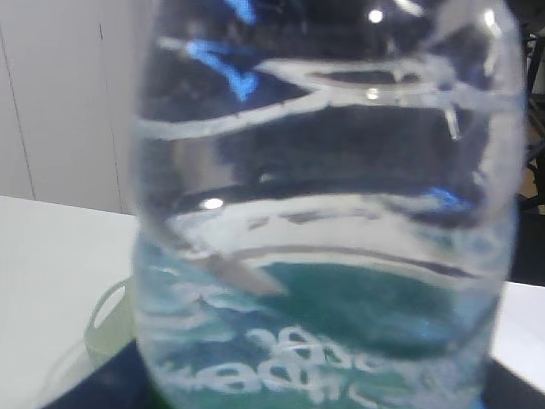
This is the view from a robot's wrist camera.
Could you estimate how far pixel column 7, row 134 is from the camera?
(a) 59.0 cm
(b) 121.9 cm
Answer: b
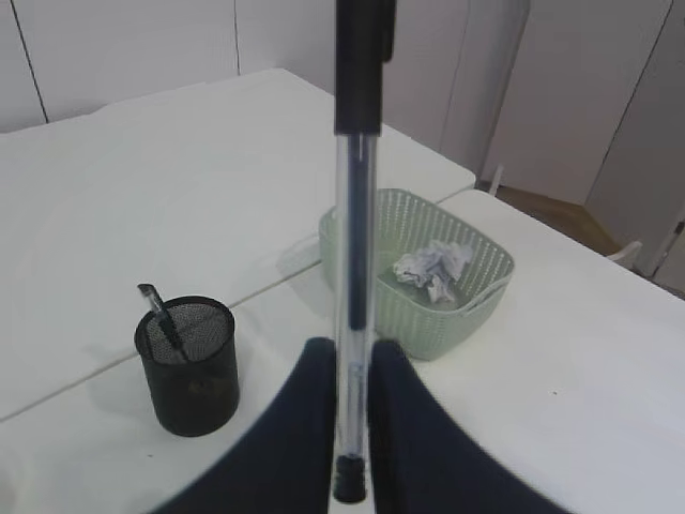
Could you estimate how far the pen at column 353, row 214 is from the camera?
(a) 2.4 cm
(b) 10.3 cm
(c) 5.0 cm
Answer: b
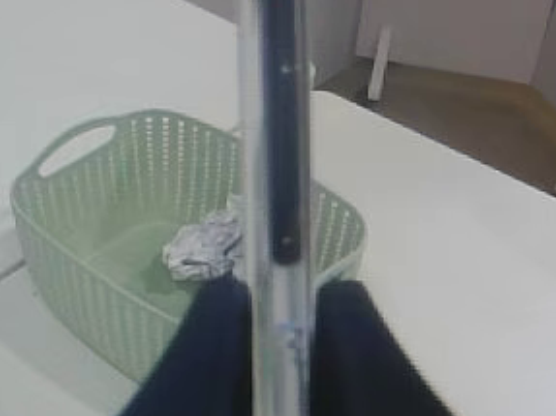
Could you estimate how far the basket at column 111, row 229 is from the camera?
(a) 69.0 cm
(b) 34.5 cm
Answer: a
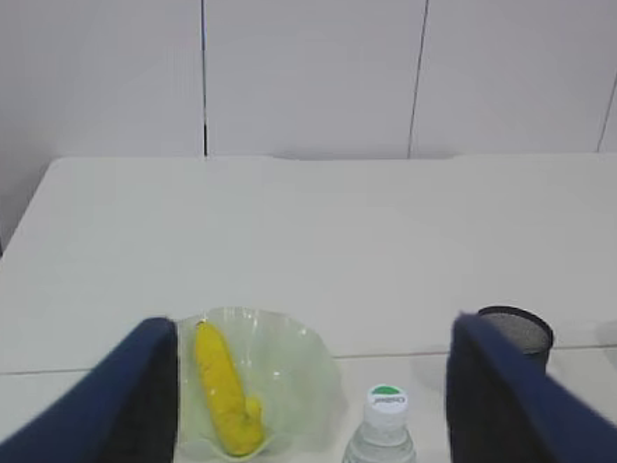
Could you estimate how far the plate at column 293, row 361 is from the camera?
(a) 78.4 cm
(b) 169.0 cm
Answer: a
